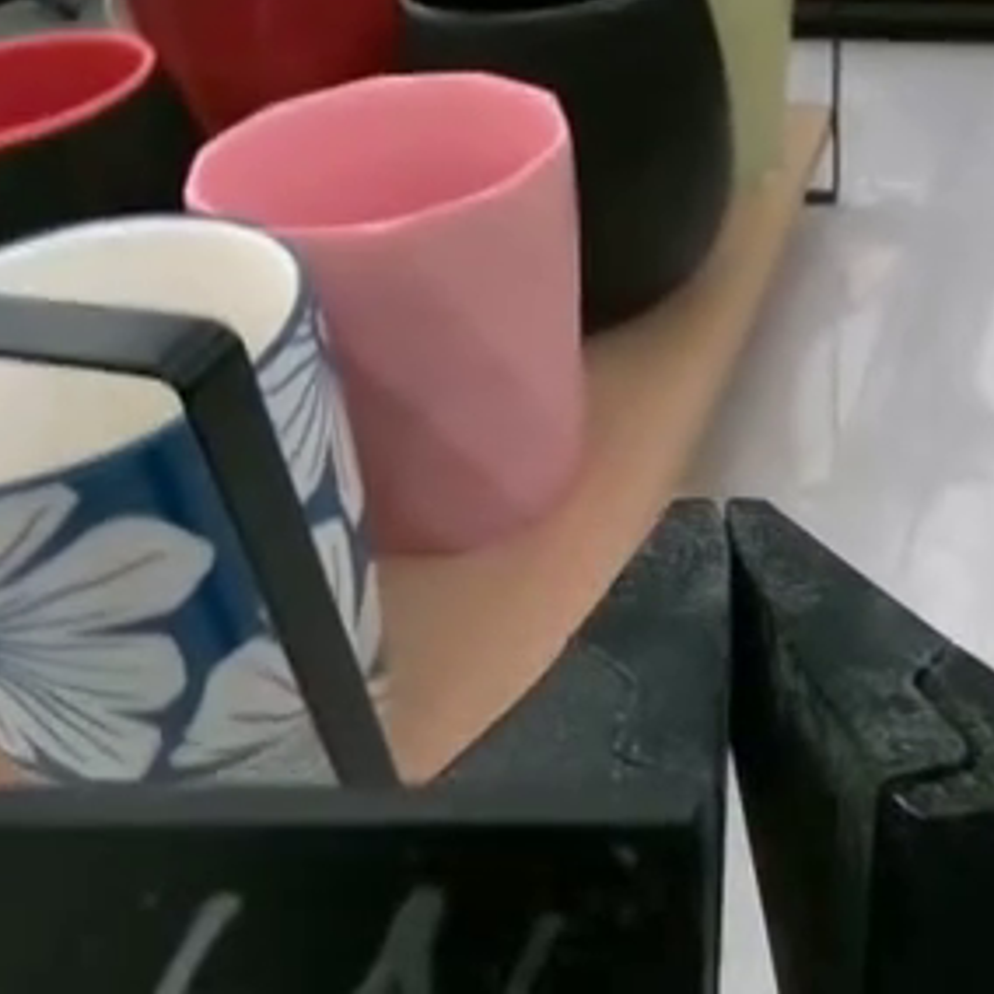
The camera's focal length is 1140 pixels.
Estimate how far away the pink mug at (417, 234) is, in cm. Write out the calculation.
True size ≈ 12.2 cm
Edge pixels: (336, 89), (563, 496)
Size in the image = √((563 - 336)² + (496 - 89)²) = 466 px
Depth = focal length · true size / size in the image = 1140 · 12.2 / 466 = 29.8 cm
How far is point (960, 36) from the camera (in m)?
0.695
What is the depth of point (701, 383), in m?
0.344
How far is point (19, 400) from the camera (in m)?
0.168
